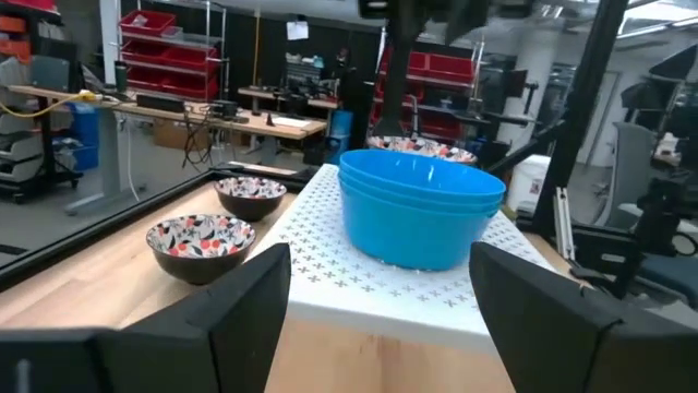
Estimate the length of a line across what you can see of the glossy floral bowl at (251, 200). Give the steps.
True span ~ 9.9 cm
Opposite edges: (219, 199), (281, 199)
Span in pixels = 281 - 219 = 62 px
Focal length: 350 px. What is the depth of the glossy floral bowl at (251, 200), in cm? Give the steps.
Depth = focal length * true span / span in pixels = 350 * 9.9 / 62 = 55.9 cm
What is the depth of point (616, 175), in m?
1.769
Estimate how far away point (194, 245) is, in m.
0.457
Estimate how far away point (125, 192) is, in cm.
291.7
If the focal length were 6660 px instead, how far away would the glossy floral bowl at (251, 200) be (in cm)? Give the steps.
Depth = focal length * true span / span in pixels = 6660 * 9.9 / 62 = 1063.5 cm
